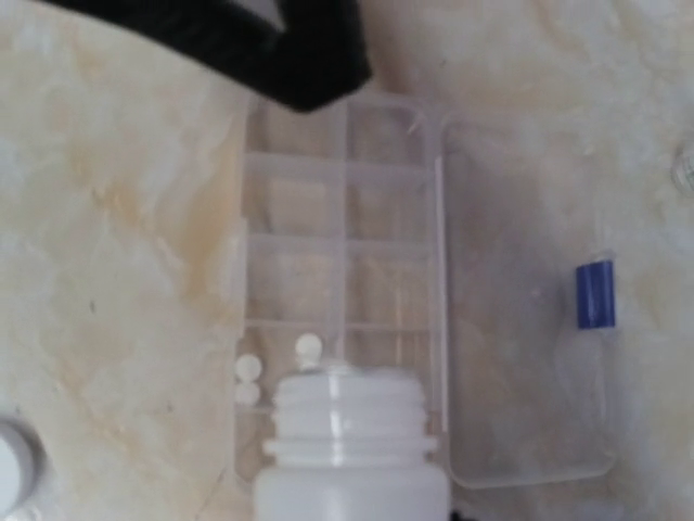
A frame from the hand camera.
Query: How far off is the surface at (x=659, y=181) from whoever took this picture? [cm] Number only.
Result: 23.1
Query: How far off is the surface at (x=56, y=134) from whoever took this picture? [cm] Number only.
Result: 16.7
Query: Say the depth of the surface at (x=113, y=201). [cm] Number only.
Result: 16.9
